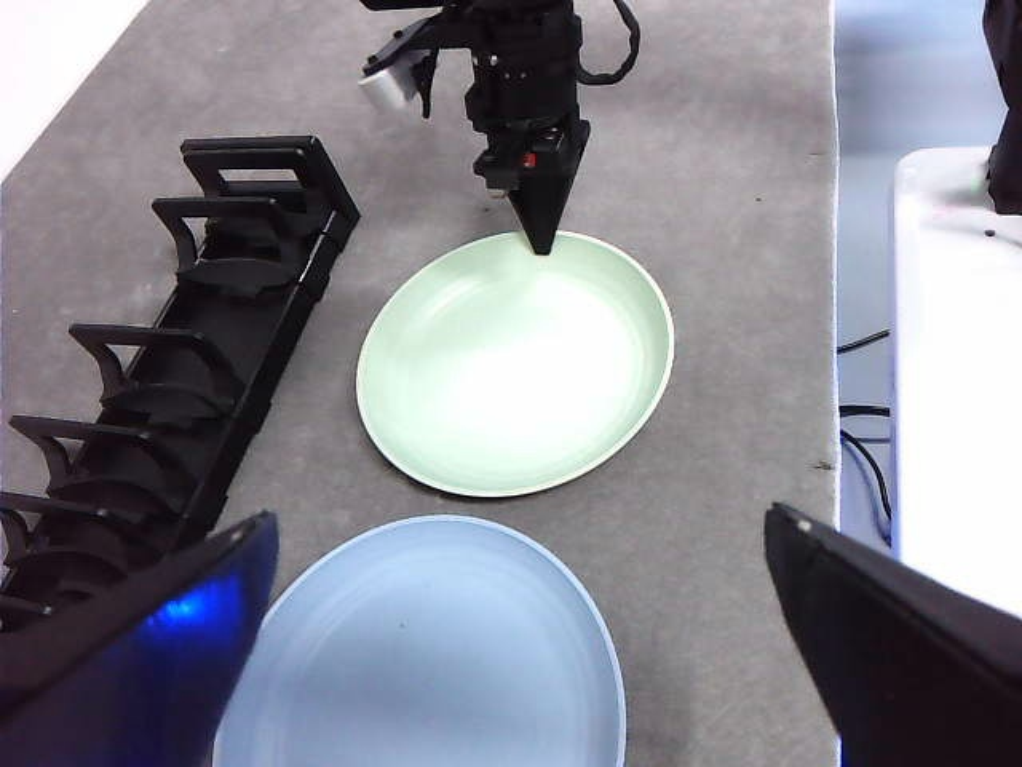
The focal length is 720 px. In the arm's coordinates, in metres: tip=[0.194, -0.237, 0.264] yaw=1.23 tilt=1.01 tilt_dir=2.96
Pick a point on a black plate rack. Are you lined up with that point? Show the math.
Black plate rack: at (178, 368)
Spot straight below the gripper: (669, 763)
Error right in the image ≈ -0.301 m
Error up in the image ≈ 0.254 m
Image right, in the arm's axes = (cos(yaw), sin(yaw)) = (cos(1.23), sin(1.23)) = (0.334, 0.942)
Image up, in the arm's axes = (-sin(yaw), cos(yaw)) = (-0.942, 0.334)
Move = error right × image right + error up × image up = -0.301 × (0.334, 0.942) + 0.254 × (-0.942, 0.334) = (-0.340, -0.199) m
Target = tip + move = (0.194, -0.237) + (-0.340, -0.199) = (-0.146, -0.436) m
Length of the move = √((-0.340)² + (-0.199)²) = 0.394 m
Lined up (within 0.02 m)? 0.394 ≥ 0.02, so no
